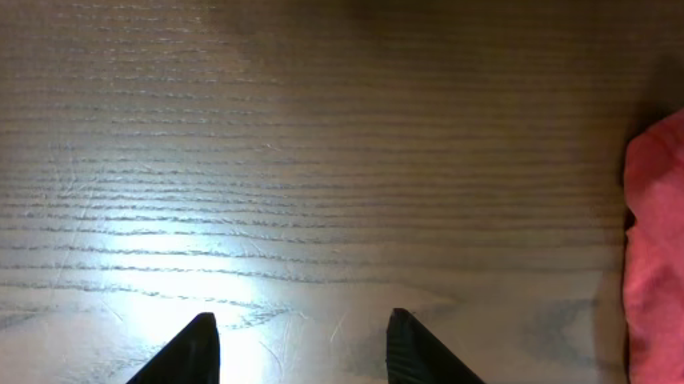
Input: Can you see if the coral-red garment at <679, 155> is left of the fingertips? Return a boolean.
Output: False
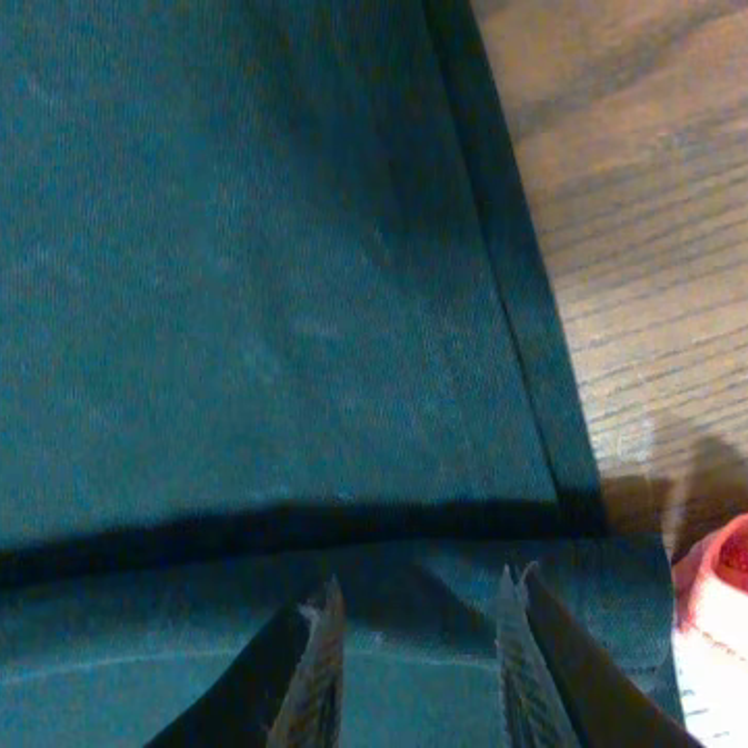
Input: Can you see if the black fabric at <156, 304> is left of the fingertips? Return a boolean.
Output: True
